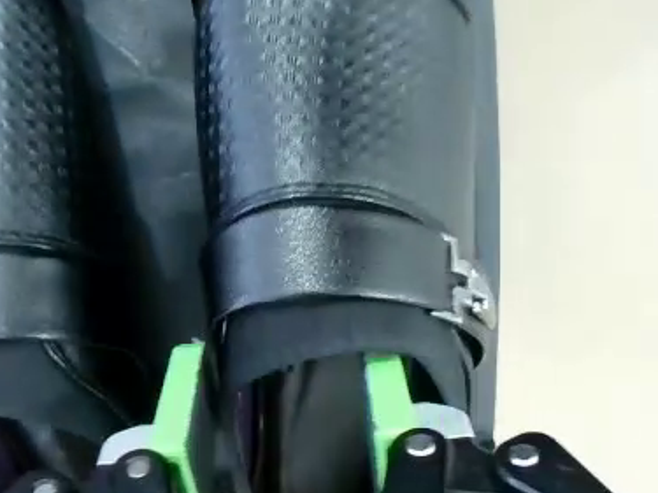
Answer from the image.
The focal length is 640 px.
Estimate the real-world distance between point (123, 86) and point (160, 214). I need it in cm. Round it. around 5 centimeters
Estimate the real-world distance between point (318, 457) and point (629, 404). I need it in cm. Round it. around 29 centimeters
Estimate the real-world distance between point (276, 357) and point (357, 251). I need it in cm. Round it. around 3 centimeters
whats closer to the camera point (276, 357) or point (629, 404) point (276, 357)
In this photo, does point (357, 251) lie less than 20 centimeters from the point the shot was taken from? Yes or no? yes
